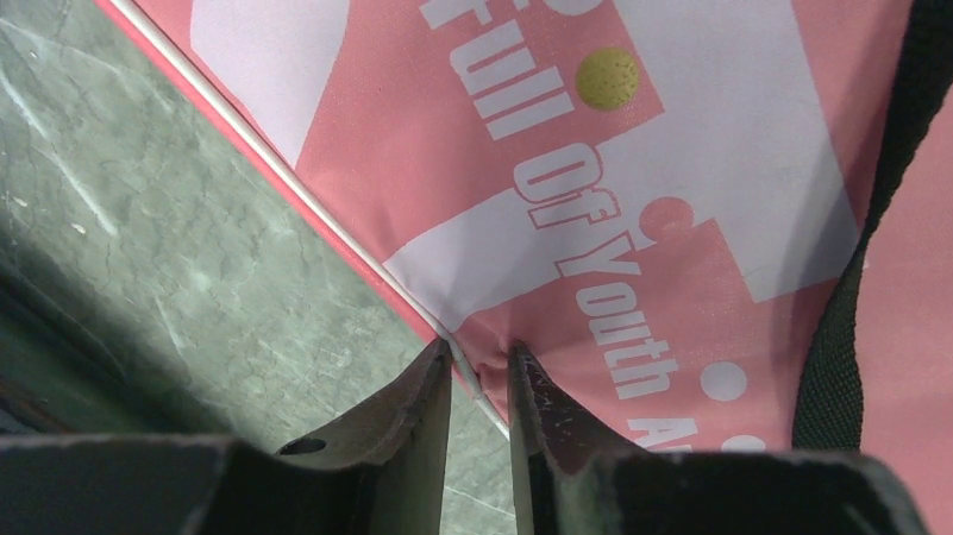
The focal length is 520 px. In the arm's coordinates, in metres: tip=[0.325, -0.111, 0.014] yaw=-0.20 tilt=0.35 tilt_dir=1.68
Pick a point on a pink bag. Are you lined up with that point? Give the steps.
Pink bag: at (580, 167)
Where the gripper would land: (482, 348)
Gap right in the picture ≈ 0.024 m
Gap up in the picture ≈ 0.057 m
Picture right, in the arm's axes = (cos(yaw), sin(yaw)) = (cos(-0.20), sin(-0.20)) = (0.980, -0.199)
Picture up, in the arm's axes = (-sin(yaw), cos(yaw)) = (0.199, 0.980)
Move = gap right × picture right + gap up × picture up = 0.024 × (0.980, -0.199) + 0.057 × (0.199, 0.980) = (0.035, 0.051) m
Goal = tip + move = (0.325, -0.111) + (0.035, 0.051) = (0.360, -0.060) m
Length of the move = √(0.035² + 0.051²) = 0.062 m
Lined up (within 0.02 m)? 0.062 ≥ 0.02, so no
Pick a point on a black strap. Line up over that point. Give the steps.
Black strap: at (947, 23)
Where the gripper would land: (482, 348)
Gap right in the picture ≈ 0.087 m
Gap up in the picture ≈ 0.086 m
Picture right, in the arm's axes = (cos(yaw), sin(yaw)) = (cos(-0.20), sin(-0.20)) = (0.980, -0.199)
Picture up, in the arm's axes = (-sin(yaw), cos(yaw)) = (0.199, 0.980)
Move = gap right × picture right + gap up × picture up = 0.087 × (0.980, -0.199) + 0.086 × (0.199, 0.980) = (0.102, 0.067) m
Goal = tip + move = (0.325, -0.111) + (0.102, 0.067) = (0.427, -0.044) m
Length of the move = √(0.102² + 0.067²) = 0.122 m
Already lined up (within 0.02 m)? 0.122 ≥ 0.02, so no
